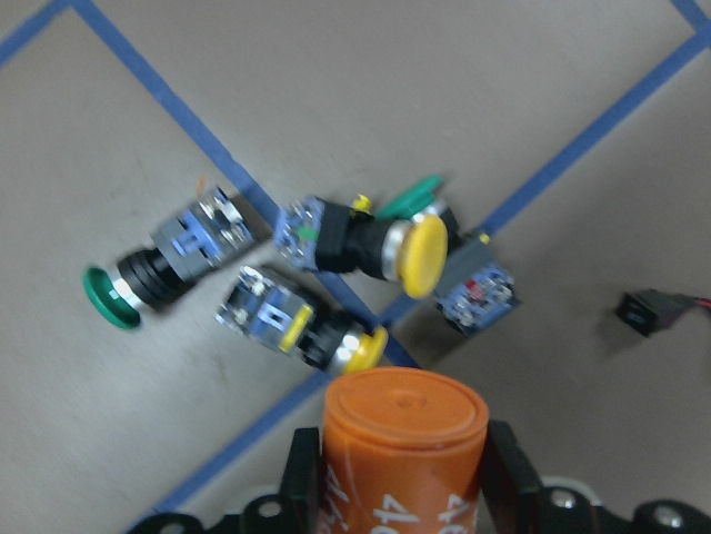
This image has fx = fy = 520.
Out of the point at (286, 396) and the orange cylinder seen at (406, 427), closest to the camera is the orange cylinder seen at (406, 427).
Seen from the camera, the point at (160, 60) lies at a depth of 26.8 cm.
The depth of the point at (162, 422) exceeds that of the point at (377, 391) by 12.5 cm.
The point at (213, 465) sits 27.6 cm from the camera.
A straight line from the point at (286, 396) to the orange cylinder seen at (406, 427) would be 15.8 cm long.
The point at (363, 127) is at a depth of 27.2 cm.
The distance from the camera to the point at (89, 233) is 27.0 cm.
